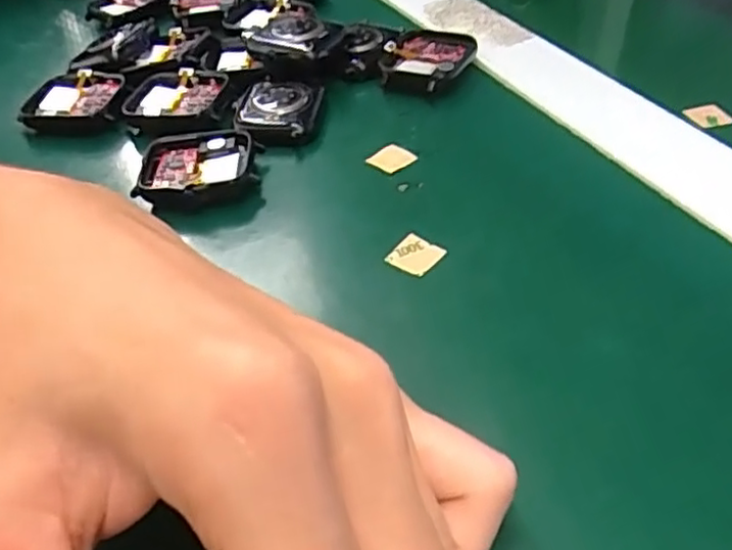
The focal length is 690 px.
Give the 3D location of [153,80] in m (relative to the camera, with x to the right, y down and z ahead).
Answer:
(-0.098, -0.090, 0.319)

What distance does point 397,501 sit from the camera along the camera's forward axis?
117mm

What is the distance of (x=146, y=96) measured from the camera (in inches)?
12.28

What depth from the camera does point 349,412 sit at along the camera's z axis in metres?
0.12

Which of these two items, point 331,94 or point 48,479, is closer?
point 48,479

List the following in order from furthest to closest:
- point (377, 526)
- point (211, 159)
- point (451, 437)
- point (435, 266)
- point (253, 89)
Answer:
point (253, 89) → point (211, 159) → point (435, 266) → point (451, 437) → point (377, 526)

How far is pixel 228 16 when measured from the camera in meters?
0.37

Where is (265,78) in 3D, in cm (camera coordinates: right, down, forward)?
(-4.5, -8.9, 31.4)

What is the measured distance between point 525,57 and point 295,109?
0.12 m

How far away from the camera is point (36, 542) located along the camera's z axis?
4.56 inches

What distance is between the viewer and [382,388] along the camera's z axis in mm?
125

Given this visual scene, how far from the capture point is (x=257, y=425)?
102 millimetres

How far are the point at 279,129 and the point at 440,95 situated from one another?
73 millimetres

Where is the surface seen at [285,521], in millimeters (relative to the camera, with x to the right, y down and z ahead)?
(-12, 35, 100)

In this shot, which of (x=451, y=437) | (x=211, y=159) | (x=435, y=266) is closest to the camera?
(x=451, y=437)

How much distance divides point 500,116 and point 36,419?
0.742 ft

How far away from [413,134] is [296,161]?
50mm

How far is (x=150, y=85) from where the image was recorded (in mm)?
320

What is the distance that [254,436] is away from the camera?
0.10 m

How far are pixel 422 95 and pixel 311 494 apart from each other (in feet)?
0.76

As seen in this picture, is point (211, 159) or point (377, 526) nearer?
point (377, 526)

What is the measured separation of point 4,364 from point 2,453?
17 mm

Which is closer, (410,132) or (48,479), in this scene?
(48,479)
